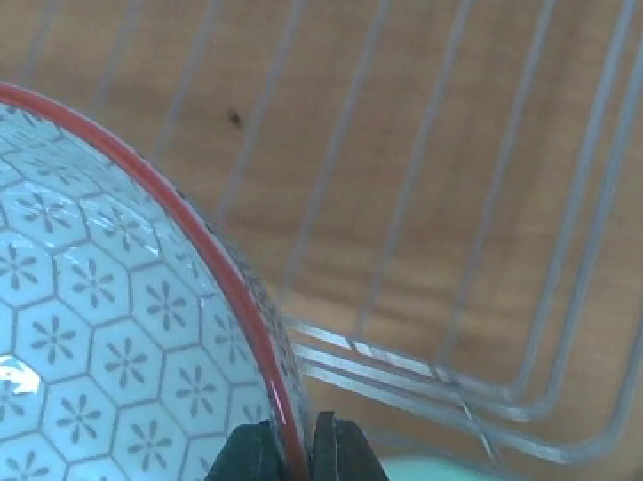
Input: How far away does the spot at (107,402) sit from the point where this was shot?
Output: 5.3 in from the camera.
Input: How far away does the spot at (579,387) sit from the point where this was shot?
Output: 10.7 in from the camera.
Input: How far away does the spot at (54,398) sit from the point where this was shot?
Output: 5.4 in from the camera.
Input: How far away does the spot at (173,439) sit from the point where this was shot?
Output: 5.0 in from the camera.
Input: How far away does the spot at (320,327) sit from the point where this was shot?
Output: 10.7 in from the camera.
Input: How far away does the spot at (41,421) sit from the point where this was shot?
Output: 5.4 in from the camera.
